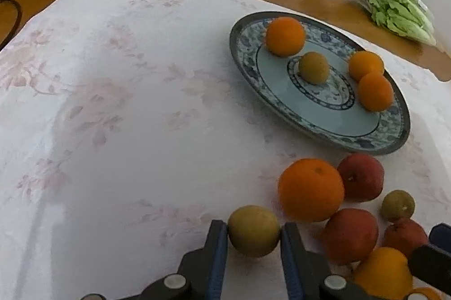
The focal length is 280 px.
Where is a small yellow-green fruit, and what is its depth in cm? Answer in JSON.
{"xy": [254, 230], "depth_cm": 11.6}
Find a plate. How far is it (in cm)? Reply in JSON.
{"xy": [390, 139], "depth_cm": 20.5}
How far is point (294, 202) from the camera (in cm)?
13.6
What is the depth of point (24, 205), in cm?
10.4
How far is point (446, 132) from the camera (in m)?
0.28
